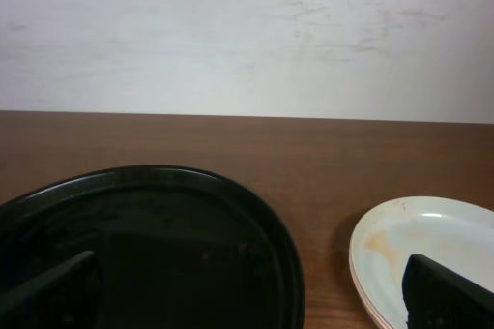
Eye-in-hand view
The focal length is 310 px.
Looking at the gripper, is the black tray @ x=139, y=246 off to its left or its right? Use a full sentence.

To bring the tool in line with the black tray @ x=139, y=246, nudge it left.

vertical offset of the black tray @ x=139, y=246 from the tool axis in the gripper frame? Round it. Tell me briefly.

Move the gripper 15 centimetres down.

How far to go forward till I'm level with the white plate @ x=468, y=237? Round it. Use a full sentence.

Looking down the gripper's axis, the fingertips are behind the white plate @ x=468, y=237 by 19 centimetres.

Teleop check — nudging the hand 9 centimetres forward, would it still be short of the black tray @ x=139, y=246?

Yep.

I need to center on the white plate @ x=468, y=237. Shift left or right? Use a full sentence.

From the hand's current position, the white plate @ x=468, y=237 is to the right.

